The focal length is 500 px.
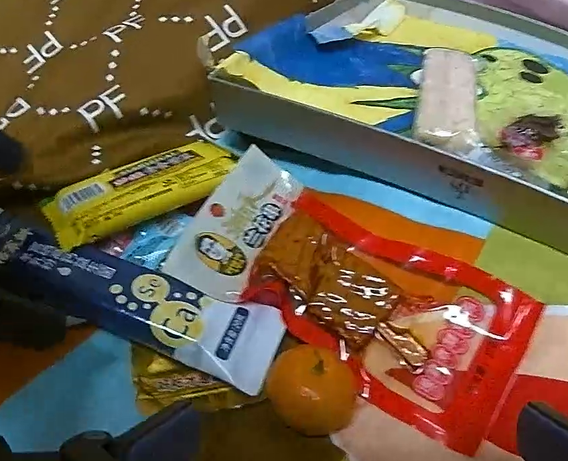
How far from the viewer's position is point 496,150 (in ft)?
0.80

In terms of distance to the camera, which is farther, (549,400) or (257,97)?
(257,97)

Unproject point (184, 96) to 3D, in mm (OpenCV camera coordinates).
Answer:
(-68, -90, 323)

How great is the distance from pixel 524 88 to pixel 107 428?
14.11 inches

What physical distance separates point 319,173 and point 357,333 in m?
0.12

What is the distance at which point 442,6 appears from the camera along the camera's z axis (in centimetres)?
41.8

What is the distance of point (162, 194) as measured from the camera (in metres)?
0.24

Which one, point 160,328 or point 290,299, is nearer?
point 160,328

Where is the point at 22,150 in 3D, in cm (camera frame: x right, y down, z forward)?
(-13.3, -4.3, 22.5)

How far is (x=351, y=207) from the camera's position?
0.26m

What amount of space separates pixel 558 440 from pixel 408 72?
1.046 ft

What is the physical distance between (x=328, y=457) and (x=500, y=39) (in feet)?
1.27

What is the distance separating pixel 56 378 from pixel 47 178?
126 millimetres

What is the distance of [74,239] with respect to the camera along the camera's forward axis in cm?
22.1

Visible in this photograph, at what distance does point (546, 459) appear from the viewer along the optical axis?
0.312ft

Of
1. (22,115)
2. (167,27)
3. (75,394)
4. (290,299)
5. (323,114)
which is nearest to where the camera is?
(75,394)

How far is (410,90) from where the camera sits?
33.9 cm

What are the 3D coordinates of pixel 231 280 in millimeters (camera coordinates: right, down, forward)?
(-24, 22, 220)

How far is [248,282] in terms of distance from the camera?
22.2 centimetres

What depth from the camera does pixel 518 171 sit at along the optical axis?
0.23 metres

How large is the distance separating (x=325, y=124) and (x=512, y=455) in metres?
0.19

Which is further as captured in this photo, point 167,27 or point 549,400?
point 167,27

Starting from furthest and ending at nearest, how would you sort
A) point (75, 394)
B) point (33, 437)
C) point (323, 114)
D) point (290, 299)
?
point (323, 114) > point (290, 299) > point (75, 394) > point (33, 437)
